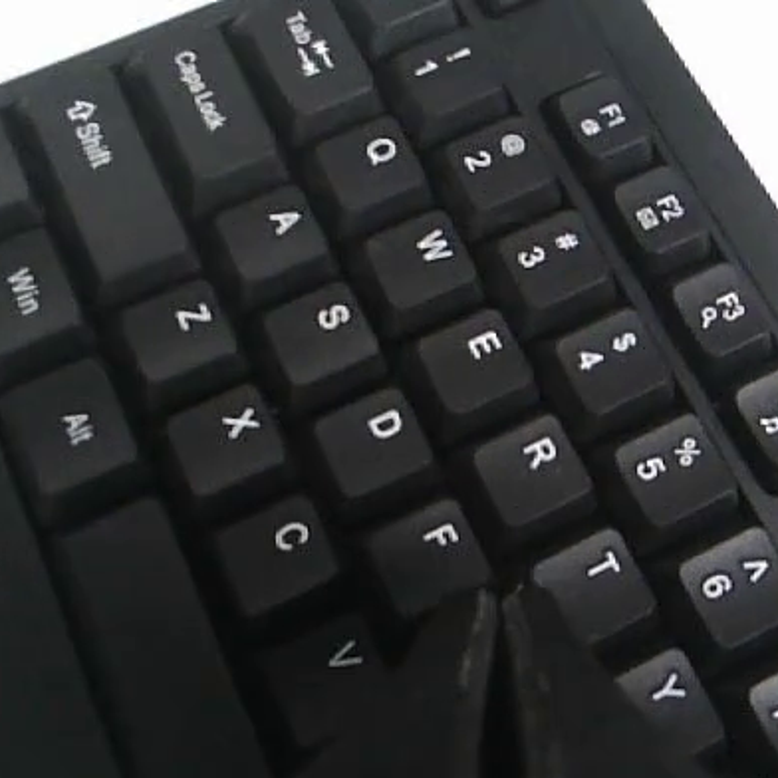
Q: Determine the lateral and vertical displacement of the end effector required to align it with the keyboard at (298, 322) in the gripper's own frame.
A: Shift 2.9 centimeters left and 3.8 centimeters up.
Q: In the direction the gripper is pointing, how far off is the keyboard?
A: Roughly 4.4 centimeters.
